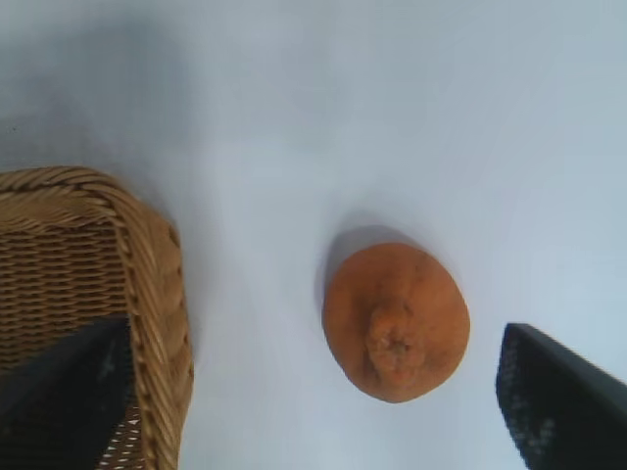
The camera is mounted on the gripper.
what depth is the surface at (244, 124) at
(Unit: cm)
It's 31.7 centimeters away.
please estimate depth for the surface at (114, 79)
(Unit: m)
Estimated at 0.326 meters.
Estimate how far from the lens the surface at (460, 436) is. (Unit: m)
It's roughly 0.313 meters from the lens.
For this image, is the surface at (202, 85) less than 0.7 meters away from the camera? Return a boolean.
True
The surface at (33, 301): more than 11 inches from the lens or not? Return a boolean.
True
